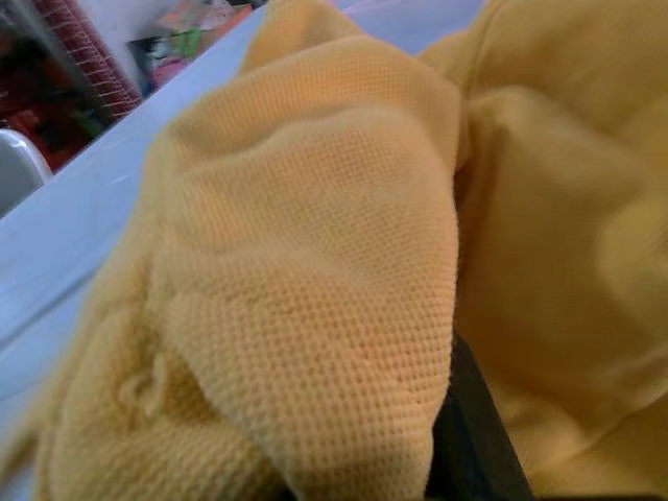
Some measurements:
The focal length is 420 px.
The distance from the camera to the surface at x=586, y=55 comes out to 85mm.
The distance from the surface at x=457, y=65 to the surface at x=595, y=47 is 32mm.
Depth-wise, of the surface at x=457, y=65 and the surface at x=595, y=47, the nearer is the surface at x=595, y=47.
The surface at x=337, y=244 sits 60mm from the camera.
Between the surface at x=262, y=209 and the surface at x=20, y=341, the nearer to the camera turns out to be the surface at x=262, y=209.
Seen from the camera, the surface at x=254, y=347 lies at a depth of 53mm.
